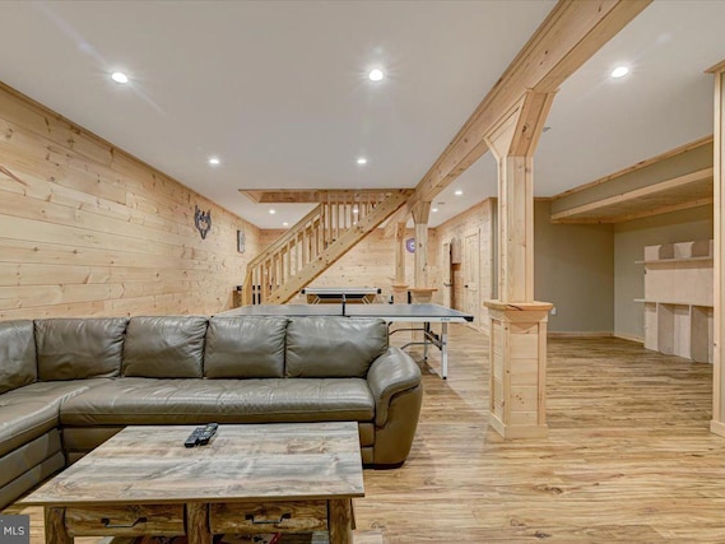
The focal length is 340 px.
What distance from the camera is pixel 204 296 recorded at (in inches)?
242

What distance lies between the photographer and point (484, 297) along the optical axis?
23.0 feet

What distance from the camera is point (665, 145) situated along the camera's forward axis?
4.00 m

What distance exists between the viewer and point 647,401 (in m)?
3.37

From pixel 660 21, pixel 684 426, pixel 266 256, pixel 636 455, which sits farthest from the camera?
pixel 266 256

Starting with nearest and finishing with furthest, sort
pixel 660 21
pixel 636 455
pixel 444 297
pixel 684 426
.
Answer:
pixel 660 21, pixel 636 455, pixel 684 426, pixel 444 297

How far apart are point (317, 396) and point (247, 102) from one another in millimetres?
2379

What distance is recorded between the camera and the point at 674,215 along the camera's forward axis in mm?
5475

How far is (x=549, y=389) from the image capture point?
3715 mm

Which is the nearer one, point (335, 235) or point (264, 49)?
point (264, 49)

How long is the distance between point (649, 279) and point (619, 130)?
328 centimetres

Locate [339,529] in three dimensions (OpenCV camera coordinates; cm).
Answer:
(-9, 94, 125)

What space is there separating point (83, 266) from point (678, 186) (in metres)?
6.61

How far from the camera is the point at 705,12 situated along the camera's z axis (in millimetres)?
1904

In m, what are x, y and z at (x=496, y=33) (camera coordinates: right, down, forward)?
(0.79, -1.41, 2.06)

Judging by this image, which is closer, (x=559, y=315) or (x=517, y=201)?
(x=517, y=201)

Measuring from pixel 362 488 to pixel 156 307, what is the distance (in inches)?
165

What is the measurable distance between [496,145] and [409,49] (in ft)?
3.43

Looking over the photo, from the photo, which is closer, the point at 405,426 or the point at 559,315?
the point at 405,426

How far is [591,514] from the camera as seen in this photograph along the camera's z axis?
180 centimetres

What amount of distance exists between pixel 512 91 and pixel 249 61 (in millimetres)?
1811

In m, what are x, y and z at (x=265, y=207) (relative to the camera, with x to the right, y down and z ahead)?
(-2.07, -1.37, 7.19)

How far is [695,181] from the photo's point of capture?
403 centimetres
